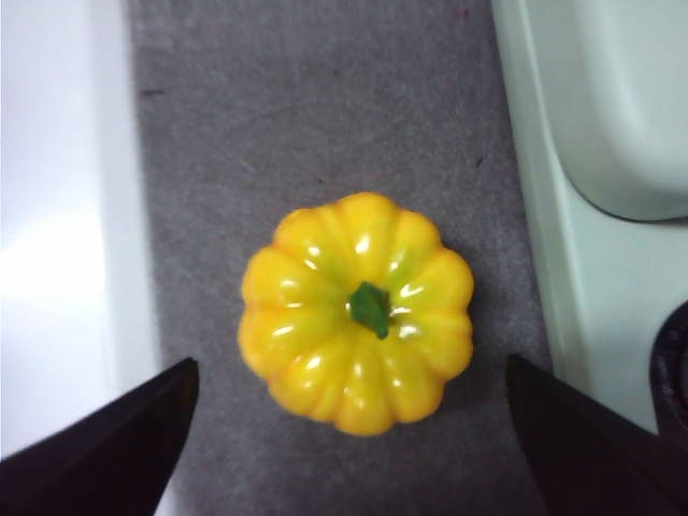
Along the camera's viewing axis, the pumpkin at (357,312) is 0.146 m out.
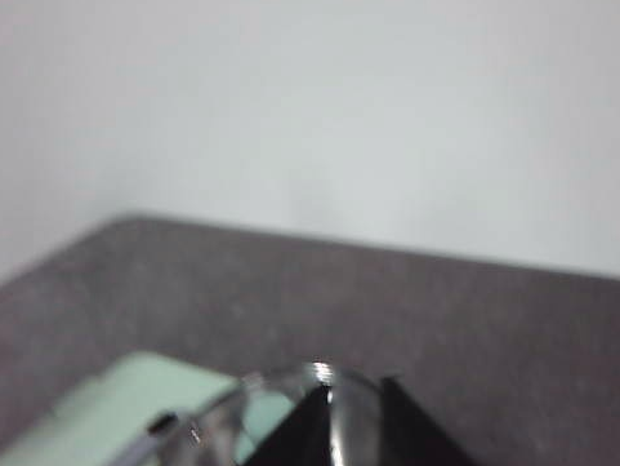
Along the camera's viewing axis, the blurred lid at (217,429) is 0.396 m out.
